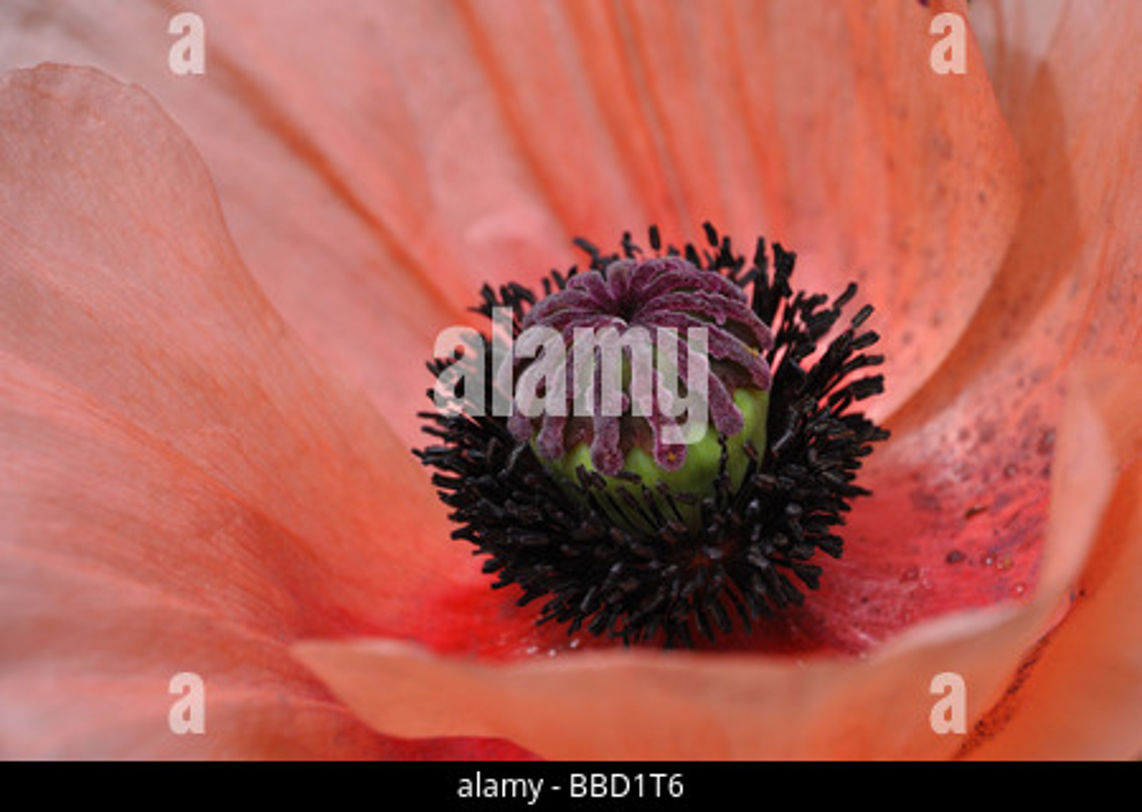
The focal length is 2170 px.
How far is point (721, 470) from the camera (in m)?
0.16
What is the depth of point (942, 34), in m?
0.17
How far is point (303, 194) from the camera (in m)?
0.20
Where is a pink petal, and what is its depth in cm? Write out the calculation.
Location: (752, 683)
Edge pixels: (379, 729), (1133, 577)
Apparent size = sqrt((1133 - 379)**2 + (729 - 577)**2) = 769 px
Actual size ~ 4.4 cm
Depth = focal length * actual size / apparent size = 2170 * 4.4 / 769 = 12.4 cm
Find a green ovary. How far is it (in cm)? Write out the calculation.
Location: (691, 468)
Edge pixels: (577, 491), (765, 437)
Apparent size = sqrt((765 - 577)**2 + (491 - 437)**2) = 196 px
Actual size ~ 1.4 cm
Depth = focal length * actual size / apparent size = 2170 * 1.4 / 196 = 15.5 cm
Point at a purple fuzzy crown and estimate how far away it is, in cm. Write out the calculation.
Location: (650, 313)
Edge pixels: (516, 437), (744, 295)
Apparent size = sqrt((744 - 516)**2 + (437 - 295)**2) = 269 px
Actual size ~ 2.0 cm
Depth = focal length * actual size / apparent size = 2170 * 2.0 / 269 = 16.1 cm
